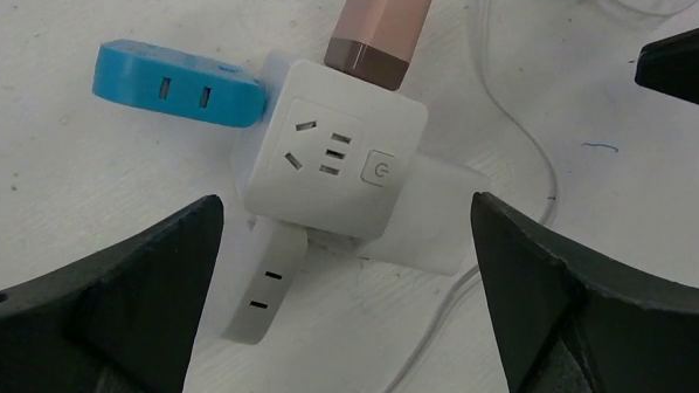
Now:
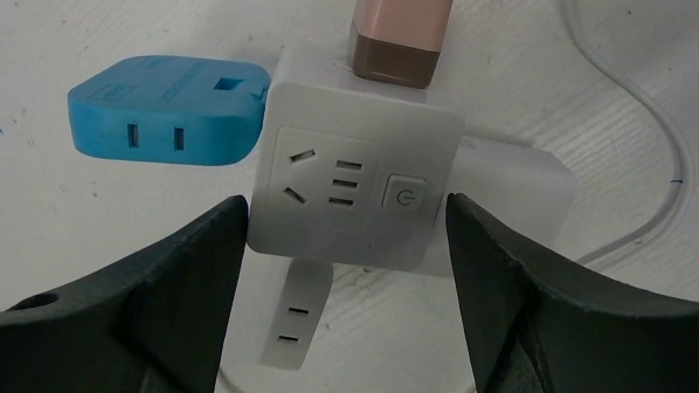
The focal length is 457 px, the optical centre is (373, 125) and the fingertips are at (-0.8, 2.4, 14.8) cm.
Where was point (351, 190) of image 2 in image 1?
[339, 160]
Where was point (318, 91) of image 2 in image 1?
[329, 73]
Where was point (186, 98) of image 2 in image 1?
[205, 69]
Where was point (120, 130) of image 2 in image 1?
[155, 81]
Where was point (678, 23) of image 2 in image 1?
[551, 82]
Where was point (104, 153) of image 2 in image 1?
[130, 101]
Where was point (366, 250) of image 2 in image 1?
[342, 217]
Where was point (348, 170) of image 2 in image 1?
[340, 142]
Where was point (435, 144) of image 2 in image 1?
[408, 128]
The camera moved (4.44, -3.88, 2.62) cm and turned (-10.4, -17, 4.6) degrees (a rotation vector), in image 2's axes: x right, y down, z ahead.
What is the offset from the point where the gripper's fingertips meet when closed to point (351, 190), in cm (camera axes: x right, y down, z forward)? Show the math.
Same point in image 1: (339, 160)
Lens distortion: small
Corrected for the turn = (339, 160) rotated by (10.4, 17, -4.6) degrees = (476, 73)
Disparity in x = 476 − 351 = 125 px
Pixels from centre = 476 − 373 = 103 px
Depth = (focal length × move right − pixels from centre × move ahead) ÷ disparity = (457 × 4.44 − 103 × 2.62) ÷ 125 = (2029.08 − 269.86) ÷ 125 = 1759.22 ÷ 125 = 14.1 cm
Right of the camera = (x − centre x) × depth ÷ focal length = (351 − 373) × 14.1 ÷ 457 = -0.7 cm
Down from the camera = (y − centre y) × depth ÷ focal length = (190 − 125) × 14.1 ÷ 457 = 2.0 cm
From the fingertips = (right, down, depth) − fingertips = (-0.7, 2.0, 14.1) − (-0.8, 2.4, 14.8) = (0.1, -0.4, -0.7) cm
If I closed now, would that point be between the fingertips? yes
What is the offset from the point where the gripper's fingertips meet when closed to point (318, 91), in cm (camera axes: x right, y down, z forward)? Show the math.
Same point in image 1: (329, 73)
Lens distortion: small
Corrected for the turn = (329, 73) rotated by (10.4, 17, -4.6) degrees = (459, -17)
Disparity in x = 459 − 318 = 141 px
Pixels from centre = 459 − 373 = 86 px
Depth = (focal length × move right − pixels from centre × move ahead) ÷ disparity = (457 × 4.44 − 86 × 2.62) ÷ 141 = (2029.08 − 225.32) ÷ 141 = 1803.76 ÷ 141 = 12.8 cm
Right of the camera = (x − centre x) × depth ÷ focal length = (318 − 373) × 12.8 ÷ 457 = -1.5 cm
Down from the camera = (y − centre y) × depth ÷ focal length = (91 − 125) × 12.8 ÷ 457 = -1.0 cm
From the fingertips = (right, down, depth) − fingertips = (-1.5, -1.0, 12.8) − (-0.8, 2.4, 14.8) = (-0.7, -3.4, -2.0) cm
If I closed now, would that point be between the fingertips? no
